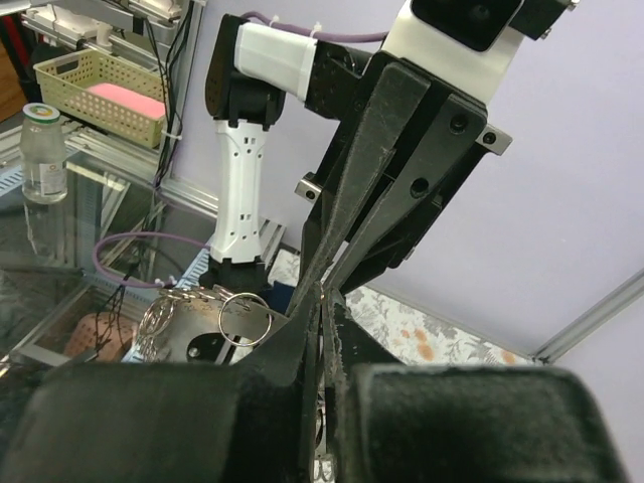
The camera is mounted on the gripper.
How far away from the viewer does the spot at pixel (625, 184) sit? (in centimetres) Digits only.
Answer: 72.5
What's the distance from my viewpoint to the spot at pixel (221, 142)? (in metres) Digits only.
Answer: 0.519
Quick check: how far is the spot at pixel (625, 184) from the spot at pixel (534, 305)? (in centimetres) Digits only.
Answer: 32.6
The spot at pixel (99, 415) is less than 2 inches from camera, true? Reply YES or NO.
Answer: YES
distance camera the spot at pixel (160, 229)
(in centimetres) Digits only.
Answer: 77.8
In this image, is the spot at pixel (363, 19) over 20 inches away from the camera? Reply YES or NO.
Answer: YES
